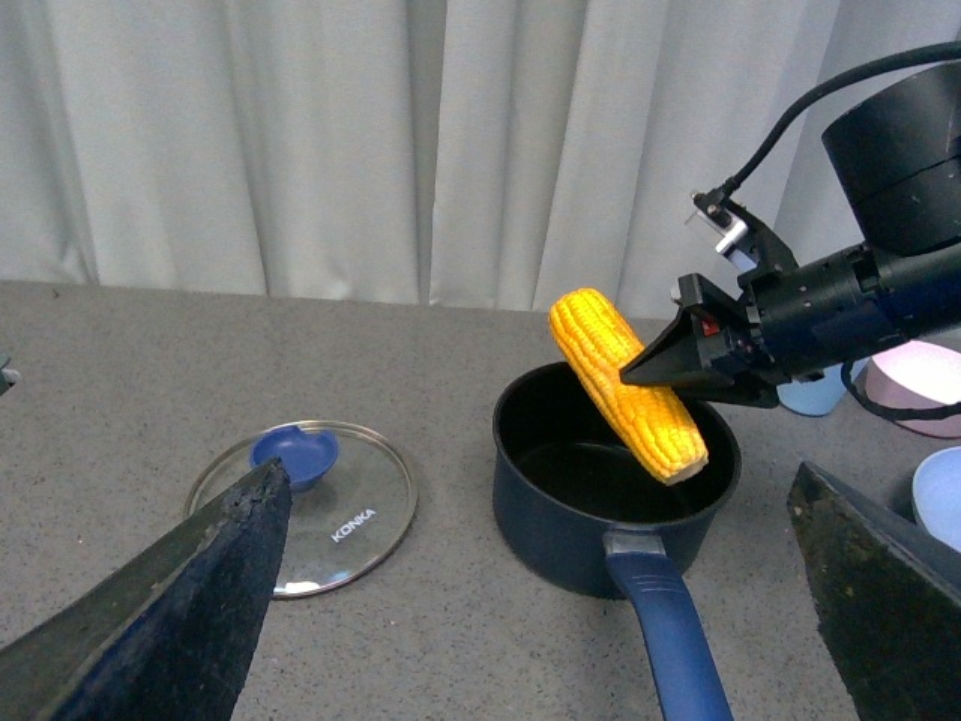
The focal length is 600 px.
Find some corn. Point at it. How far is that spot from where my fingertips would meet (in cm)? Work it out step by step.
Where the fingertips would meet: at (540, 479), depth ≈ 10.2 cm
Corn: at (623, 383), depth ≈ 36.9 cm
Ahead = object depth - fingertip depth = 36.9 - 10.2 = 26.7 cm
Right of the fingertips ≈ 7.8 cm
Down from the fingertips ≈ -1.0 cm
Total distance = √(ahead² + right² + down²) = √(26.7² + 7.8² + (-1.0)²) = 27.8 cm
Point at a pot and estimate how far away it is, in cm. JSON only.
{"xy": [578, 532], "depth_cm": 36.7}
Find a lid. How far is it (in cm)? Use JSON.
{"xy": [323, 503], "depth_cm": 45.8}
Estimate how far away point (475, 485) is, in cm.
48.5
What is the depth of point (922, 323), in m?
0.27
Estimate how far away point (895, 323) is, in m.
0.27
